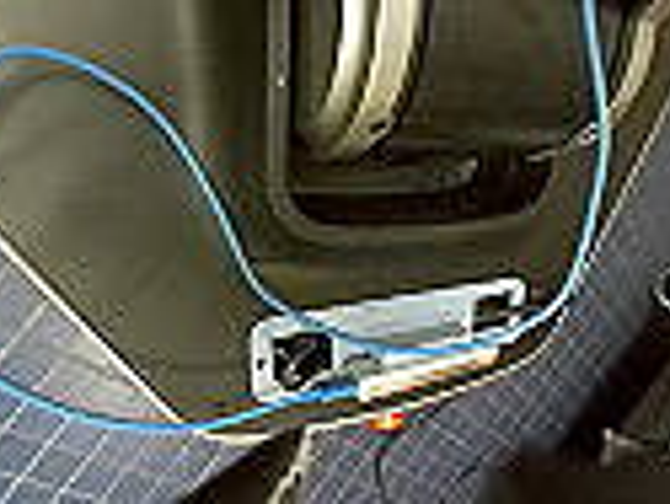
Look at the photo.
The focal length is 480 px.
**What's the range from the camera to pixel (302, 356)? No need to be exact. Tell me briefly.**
Looks like 28 centimeters.

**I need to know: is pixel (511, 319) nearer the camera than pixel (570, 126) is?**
Nope.

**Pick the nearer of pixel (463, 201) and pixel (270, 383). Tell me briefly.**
Pixel (270, 383) is closer to the camera.

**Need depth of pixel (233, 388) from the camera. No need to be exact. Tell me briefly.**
Somewhere near 28 centimeters.

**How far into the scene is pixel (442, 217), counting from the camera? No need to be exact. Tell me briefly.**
Close to 30 centimeters.

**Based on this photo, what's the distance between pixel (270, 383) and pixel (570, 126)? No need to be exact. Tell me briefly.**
About 22 centimeters.

